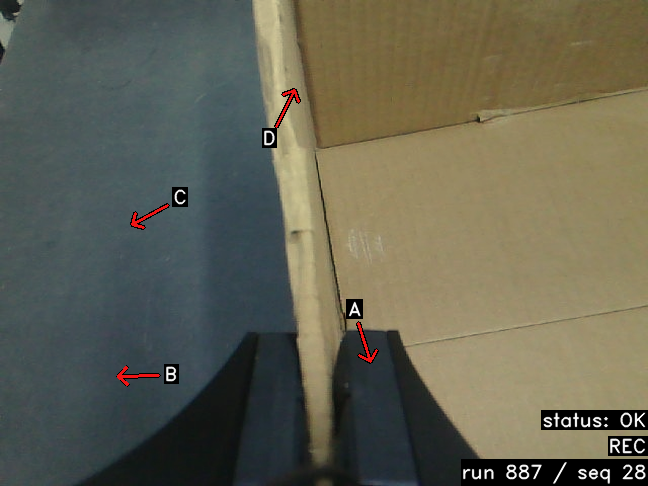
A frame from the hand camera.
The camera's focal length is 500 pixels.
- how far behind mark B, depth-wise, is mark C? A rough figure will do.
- approximately 3 inches
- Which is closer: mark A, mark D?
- mark A
